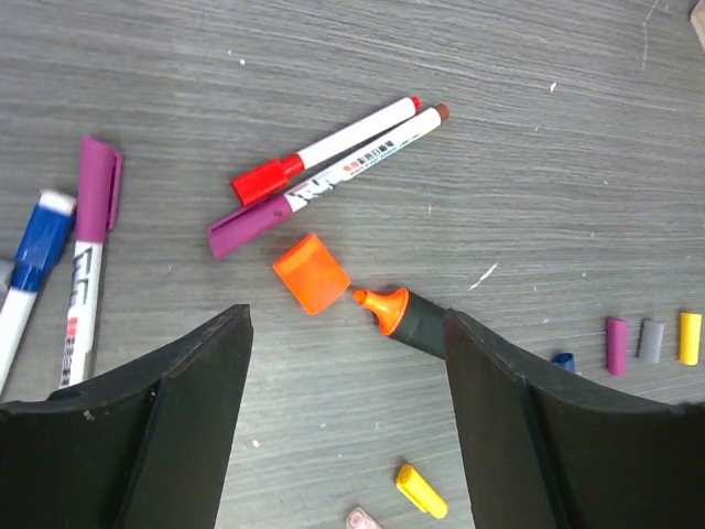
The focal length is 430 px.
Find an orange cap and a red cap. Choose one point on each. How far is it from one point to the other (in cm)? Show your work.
Orange cap: at (306, 269), depth ≈ 20.5 cm
Red cap: at (272, 175), depth ≈ 19.6 cm
Offset across the image ≈ 4.5 cm
Depth offset = 20.5 - 19.6 = 0.9 cm
Distance = √(offset across the image² + depth offset²) = √(4.5² + 0.9²) = 4.6 cm
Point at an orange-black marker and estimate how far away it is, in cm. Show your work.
Location: (412, 320)
Edge pixels: (393, 339), (412, 293)
Size in the image = √((412 - 393)² + (339 - 293)²) = 50 px
Actual size ≈ 2.6 cm
Depth = focal length × actual size / size in the image = 430 × 2.6 / 50 = 22.4 cm
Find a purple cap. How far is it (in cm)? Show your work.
Location: (101, 162)
Edge pixels: (94, 242), (102, 144)
Size in the image = √((102 - 94)² + (242 - 144)²) = 98 px
Actual size ≈ 4.0 cm
Depth = focal length × actual size / size in the image = 430 × 4.0 / 98 = 17.6 cm
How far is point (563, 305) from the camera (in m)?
0.288
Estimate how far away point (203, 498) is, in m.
0.101
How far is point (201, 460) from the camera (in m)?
0.099
